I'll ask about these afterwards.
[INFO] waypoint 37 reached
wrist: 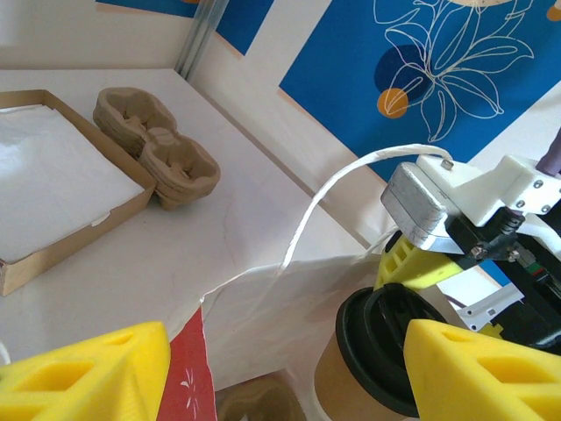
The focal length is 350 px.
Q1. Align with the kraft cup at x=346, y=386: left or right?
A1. Right.

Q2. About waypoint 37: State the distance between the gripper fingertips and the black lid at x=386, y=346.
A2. About 14.8cm.

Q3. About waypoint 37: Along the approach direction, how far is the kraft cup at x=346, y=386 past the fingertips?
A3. About 8.2cm.

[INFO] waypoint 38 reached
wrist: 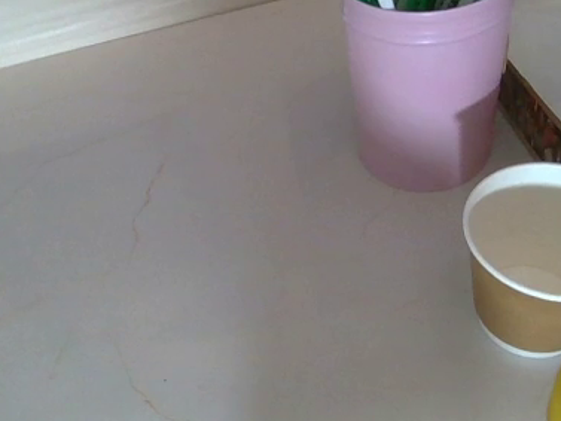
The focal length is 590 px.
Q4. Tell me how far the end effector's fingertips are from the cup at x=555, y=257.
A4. About 33.6cm.

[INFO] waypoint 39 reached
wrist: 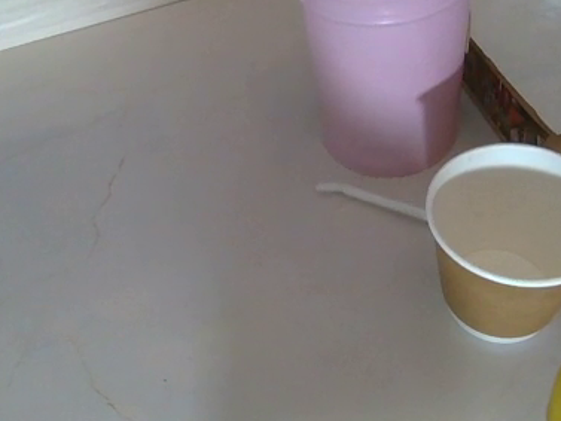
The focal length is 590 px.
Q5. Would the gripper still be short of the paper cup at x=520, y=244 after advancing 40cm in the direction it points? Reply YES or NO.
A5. NO.

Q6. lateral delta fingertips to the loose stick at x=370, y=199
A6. Right 8.7cm.

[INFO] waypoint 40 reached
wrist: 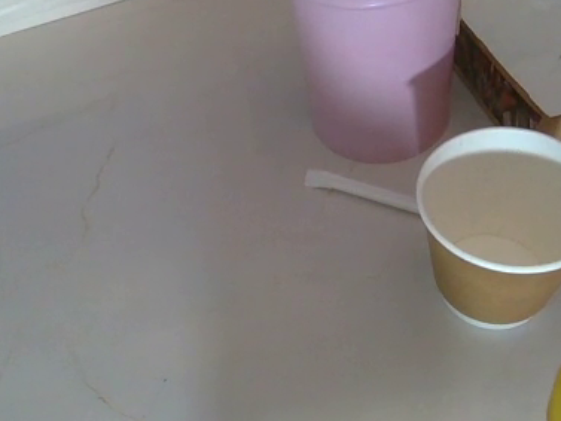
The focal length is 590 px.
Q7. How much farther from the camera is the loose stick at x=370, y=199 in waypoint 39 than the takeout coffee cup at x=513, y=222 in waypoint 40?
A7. 7.1cm.

